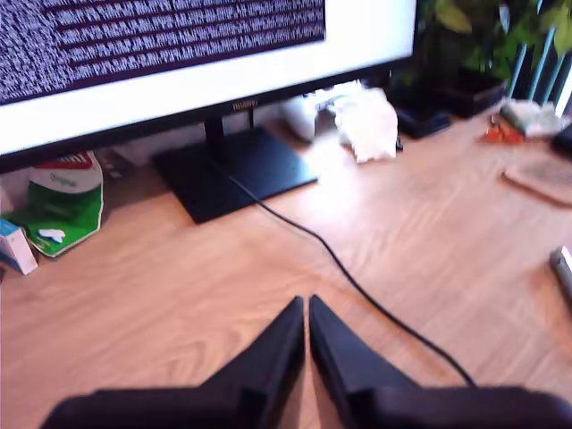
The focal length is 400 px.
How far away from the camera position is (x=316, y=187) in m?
0.541

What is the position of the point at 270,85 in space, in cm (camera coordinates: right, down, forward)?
(-3.0, -16.2, 47.6)

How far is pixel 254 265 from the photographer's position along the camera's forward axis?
16.75 inches

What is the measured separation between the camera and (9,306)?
38.6 cm

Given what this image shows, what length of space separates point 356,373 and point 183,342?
0.986ft

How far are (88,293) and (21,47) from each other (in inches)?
8.88

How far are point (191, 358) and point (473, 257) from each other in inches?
11.82

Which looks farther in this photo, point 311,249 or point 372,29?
point 372,29

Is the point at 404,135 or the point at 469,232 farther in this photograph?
the point at 404,135

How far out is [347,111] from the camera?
23.36 inches

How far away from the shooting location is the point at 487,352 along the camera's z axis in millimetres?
344

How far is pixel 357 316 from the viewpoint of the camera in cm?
37.3

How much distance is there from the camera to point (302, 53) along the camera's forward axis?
478mm

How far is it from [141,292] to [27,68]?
221mm

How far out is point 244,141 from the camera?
624mm

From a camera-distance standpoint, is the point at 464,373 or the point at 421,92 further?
the point at 421,92

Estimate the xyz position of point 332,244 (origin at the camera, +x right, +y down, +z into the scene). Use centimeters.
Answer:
(4.1, 2.4, 45.1)
